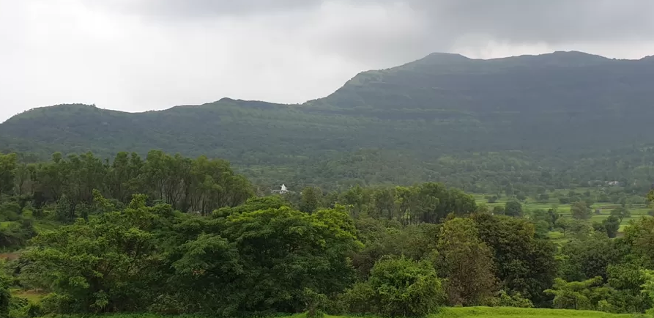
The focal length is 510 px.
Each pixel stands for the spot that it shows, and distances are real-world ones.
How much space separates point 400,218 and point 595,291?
46.8 m

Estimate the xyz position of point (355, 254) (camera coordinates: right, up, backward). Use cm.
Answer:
(217, -713, -3803)

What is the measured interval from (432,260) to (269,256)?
1145cm

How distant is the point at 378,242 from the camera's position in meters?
40.2

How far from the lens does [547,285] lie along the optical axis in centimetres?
3610

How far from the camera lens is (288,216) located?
969 inches

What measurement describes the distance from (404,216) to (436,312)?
57192 mm

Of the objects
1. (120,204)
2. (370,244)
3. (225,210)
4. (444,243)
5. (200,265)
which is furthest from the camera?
(120,204)

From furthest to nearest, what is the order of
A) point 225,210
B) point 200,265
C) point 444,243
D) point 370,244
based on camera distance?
point 370,244
point 444,243
point 225,210
point 200,265

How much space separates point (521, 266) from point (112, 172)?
146 ft

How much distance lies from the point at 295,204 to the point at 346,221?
4019cm

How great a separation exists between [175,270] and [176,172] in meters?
36.4

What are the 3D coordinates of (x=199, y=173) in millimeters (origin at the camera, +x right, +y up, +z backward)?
(-14387, -1651, -58776)

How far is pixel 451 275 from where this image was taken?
29159 mm

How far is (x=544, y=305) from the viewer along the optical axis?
3430 centimetres

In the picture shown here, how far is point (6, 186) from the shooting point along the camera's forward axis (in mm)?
60445

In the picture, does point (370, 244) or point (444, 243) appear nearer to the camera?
point (444, 243)

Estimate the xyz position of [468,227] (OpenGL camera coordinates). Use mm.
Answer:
(8861, -4297, -31581)

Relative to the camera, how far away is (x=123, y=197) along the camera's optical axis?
193ft

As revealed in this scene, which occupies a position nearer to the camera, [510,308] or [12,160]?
[510,308]

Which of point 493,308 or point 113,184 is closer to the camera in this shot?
point 493,308

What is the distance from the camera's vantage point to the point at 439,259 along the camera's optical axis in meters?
31.5

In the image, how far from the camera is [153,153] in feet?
195
